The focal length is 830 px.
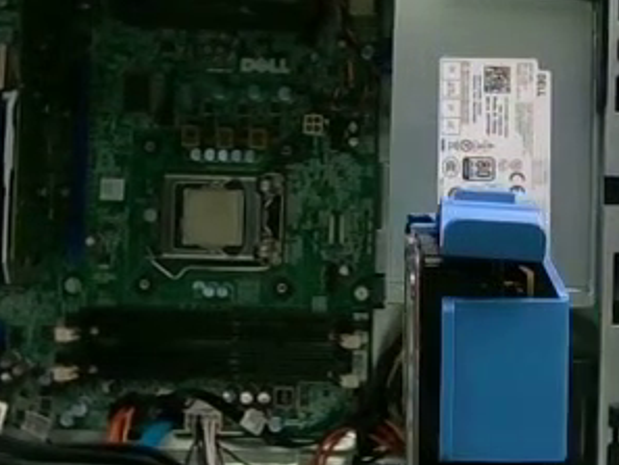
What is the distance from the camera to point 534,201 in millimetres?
304

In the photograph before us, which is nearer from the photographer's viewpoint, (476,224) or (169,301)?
(476,224)

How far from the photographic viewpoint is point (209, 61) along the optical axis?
456mm

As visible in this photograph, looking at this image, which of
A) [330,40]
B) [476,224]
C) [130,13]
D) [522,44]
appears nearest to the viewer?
[476,224]

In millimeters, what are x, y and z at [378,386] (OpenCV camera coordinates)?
(37, 81, 443)

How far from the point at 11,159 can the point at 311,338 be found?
17.4 cm

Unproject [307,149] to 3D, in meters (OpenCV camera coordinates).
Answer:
(0.000, -0.046, 0.452)

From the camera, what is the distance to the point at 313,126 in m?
0.440

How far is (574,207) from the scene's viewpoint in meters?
0.302

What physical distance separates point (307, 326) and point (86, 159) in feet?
0.491

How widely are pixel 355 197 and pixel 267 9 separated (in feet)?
0.405

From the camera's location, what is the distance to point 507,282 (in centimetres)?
13.0

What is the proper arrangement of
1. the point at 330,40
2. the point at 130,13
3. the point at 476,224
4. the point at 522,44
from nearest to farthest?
the point at 476,224 < the point at 522,44 < the point at 130,13 < the point at 330,40

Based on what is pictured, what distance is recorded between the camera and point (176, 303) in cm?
46.2

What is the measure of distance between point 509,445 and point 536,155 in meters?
0.198

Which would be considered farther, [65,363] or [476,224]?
[65,363]

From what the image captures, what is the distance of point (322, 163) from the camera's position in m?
0.452

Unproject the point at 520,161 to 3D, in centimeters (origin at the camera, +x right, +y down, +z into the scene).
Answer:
(7.9, -2.7, 30.4)

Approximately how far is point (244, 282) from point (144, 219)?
6.4 cm

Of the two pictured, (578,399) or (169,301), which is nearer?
(578,399)

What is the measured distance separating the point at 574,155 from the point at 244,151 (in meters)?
0.204

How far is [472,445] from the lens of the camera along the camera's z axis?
0.406 feet

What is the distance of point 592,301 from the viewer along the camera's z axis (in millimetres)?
301
